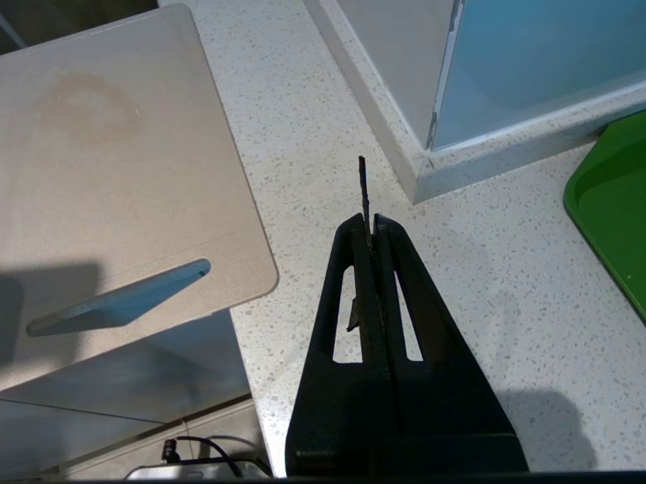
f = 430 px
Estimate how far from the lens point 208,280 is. 354 mm
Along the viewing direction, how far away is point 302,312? 339 mm
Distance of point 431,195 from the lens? 378 mm
